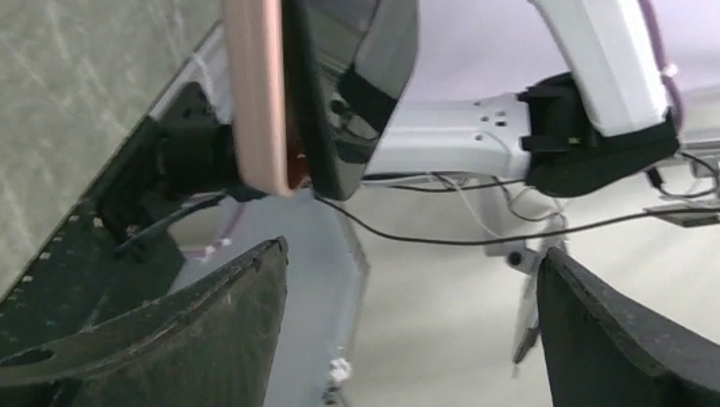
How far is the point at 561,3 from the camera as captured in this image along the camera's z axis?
0.318 meters

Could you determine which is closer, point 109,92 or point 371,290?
point 109,92

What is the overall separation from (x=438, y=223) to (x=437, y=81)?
0.276 meters

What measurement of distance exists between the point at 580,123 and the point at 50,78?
408 millimetres

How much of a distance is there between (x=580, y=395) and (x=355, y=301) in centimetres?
97.2

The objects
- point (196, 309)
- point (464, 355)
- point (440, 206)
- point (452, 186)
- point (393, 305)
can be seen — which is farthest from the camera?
point (464, 355)

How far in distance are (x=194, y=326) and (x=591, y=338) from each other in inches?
2.55

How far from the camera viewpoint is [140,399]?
3.20 inches

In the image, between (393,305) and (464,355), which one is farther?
(464,355)

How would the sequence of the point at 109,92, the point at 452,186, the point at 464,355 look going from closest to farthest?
1. the point at 109,92
2. the point at 452,186
3. the point at 464,355

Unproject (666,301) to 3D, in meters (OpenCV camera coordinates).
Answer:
(0.722, 0.232, 1.293)

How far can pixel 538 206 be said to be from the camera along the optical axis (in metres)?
0.898

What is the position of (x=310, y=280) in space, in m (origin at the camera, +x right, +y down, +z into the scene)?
(-0.069, 0.114, 0.880)

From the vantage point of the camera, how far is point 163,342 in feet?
0.288

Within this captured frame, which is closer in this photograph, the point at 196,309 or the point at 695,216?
the point at 196,309

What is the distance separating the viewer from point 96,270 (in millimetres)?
483

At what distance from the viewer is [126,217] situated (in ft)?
1.678

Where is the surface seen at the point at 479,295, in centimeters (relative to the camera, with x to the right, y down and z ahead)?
(28.8, 22.0, 137.4)

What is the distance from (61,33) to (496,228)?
661 millimetres

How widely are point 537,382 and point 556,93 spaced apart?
1.386 meters

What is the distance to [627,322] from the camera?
8.9cm

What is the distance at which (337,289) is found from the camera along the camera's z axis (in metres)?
0.981

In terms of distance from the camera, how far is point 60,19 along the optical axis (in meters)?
0.474
